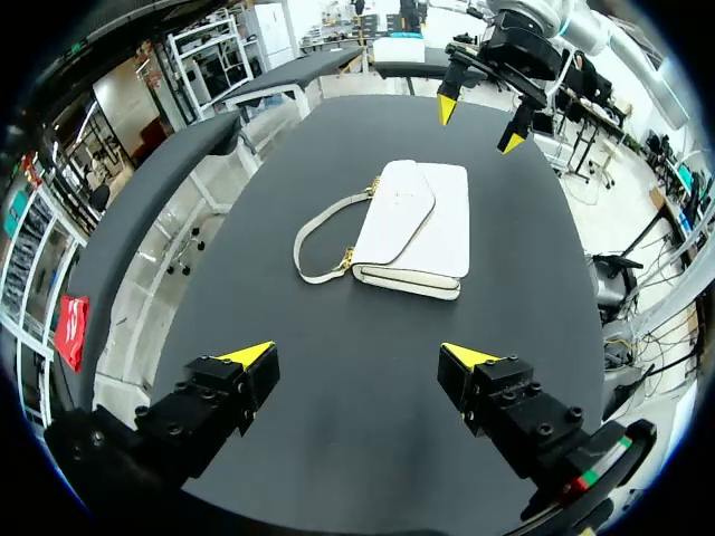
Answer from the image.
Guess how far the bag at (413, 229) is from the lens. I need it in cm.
Roughly 26.7 centimeters

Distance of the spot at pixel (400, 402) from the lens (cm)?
Roughly 22.8 centimeters

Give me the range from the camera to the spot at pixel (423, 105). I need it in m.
Roughly 0.595 meters

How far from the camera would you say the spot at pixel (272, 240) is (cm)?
Roughly 37.3 centimeters

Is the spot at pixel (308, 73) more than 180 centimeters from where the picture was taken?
No

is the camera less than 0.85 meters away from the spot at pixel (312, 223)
Yes

